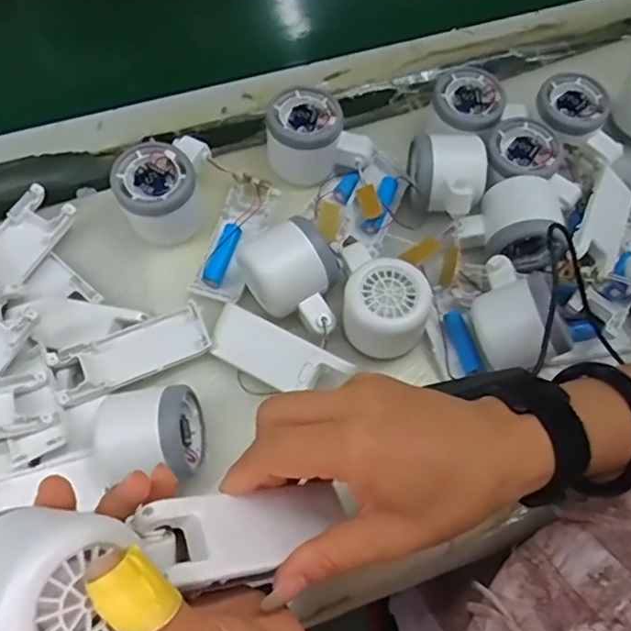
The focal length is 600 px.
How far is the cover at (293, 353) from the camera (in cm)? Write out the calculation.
Opposite edges: (219, 315), (345, 381)
True size ≈ 9.8 cm
Size in the image = √((345 − 219)² + (381 − 315)²) = 142 px
Distance from the camera = focal length × true size / size in the image = 600 × 9.8 / 142 = 41.4 cm
